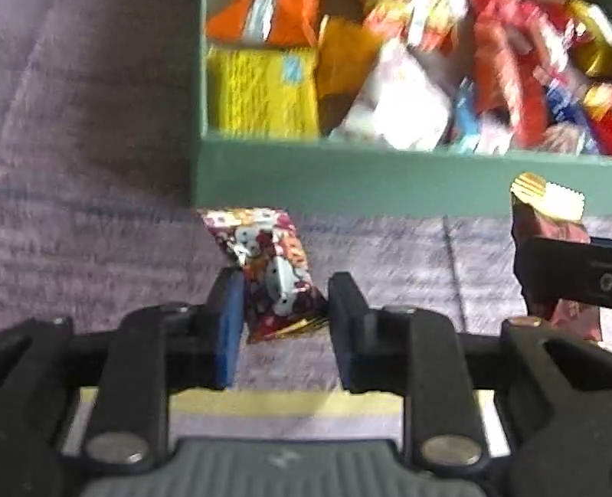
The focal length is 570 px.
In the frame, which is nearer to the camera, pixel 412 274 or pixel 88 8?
pixel 412 274

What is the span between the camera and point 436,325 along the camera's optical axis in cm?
10.1

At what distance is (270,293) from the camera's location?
6.22 inches

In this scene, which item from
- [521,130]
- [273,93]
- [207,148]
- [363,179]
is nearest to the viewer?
[207,148]

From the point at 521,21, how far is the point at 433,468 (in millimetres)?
399

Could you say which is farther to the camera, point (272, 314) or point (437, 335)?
point (272, 314)

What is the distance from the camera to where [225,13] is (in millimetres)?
322

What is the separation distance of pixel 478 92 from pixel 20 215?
0.872 feet

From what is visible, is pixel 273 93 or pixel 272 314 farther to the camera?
pixel 273 93

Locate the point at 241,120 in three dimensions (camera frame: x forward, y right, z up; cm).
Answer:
(27.8, -3.2, 6.3)

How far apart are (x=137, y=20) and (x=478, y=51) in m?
0.224

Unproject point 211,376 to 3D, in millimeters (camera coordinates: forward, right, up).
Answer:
(102, -17, -24)

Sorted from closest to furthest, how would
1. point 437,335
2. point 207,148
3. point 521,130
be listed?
point 437,335, point 207,148, point 521,130

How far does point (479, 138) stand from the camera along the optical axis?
0.297 m

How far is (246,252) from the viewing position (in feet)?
0.533

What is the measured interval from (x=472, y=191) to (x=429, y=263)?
4.3 cm

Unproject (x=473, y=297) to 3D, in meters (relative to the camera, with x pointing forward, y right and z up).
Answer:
(0.286, 0.086, -0.027)

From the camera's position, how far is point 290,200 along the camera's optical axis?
270 millimetres

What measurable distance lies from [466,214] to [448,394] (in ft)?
0.782

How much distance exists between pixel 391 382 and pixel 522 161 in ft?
0.633

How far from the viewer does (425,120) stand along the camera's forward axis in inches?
11.79

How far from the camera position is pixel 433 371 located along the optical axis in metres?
0.086

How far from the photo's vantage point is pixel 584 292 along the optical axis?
0.138 metres
